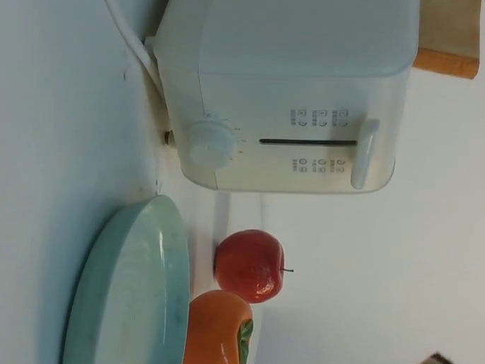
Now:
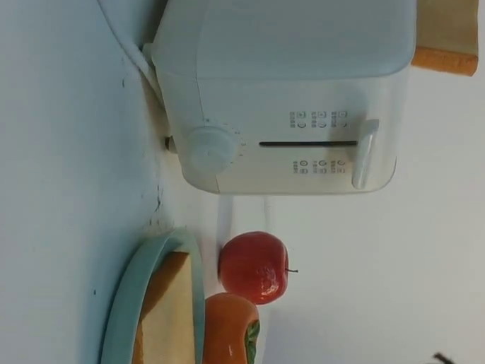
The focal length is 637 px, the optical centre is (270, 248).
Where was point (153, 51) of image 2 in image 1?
[155, 45]
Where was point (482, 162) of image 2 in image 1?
[480, 167]
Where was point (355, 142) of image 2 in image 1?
[355, 142]
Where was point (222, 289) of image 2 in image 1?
[217, 286]
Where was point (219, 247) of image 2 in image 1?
[215, 244]
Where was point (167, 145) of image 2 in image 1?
[166, 139]
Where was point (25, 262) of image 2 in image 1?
[20, 251]
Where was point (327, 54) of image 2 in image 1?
[330, 52]
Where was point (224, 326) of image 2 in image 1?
[218, 324]
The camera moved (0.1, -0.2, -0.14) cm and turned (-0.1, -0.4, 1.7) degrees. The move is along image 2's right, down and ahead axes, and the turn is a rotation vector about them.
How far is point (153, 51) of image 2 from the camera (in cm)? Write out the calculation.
In image 1: (155, 45)
Lens distortion: small
Without the rotation = (155, 45) rotated by (0.1, 0.4, -1.7) degrees = (154, 47)
Shift in y = 47 - 51 = -4 px, too small to triangulate
Estimated depth ≈ 38.1 cm
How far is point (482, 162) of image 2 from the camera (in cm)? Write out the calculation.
In image 1: (480, 167)
Lens distortion: small
Without the rotation = (480, 167) rotated by (0.1, 0.4, -1.7) degrees = (482, 159)
Shift in y = 159 - 162 = -3 px, too small to triangulate
Estimated depth ≈ 82.6 cm
